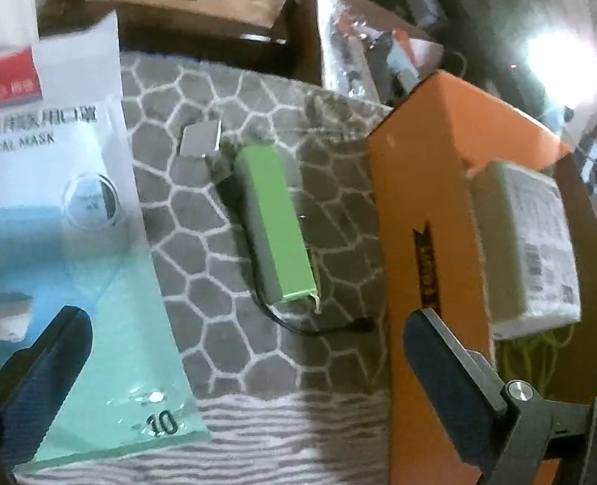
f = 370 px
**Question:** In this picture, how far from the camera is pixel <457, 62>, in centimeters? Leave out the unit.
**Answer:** 72.0

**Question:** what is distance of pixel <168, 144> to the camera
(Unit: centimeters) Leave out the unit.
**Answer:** 22.8

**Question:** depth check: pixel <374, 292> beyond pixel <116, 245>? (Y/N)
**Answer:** Y.

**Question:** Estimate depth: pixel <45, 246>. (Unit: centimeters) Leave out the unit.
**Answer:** 15.8

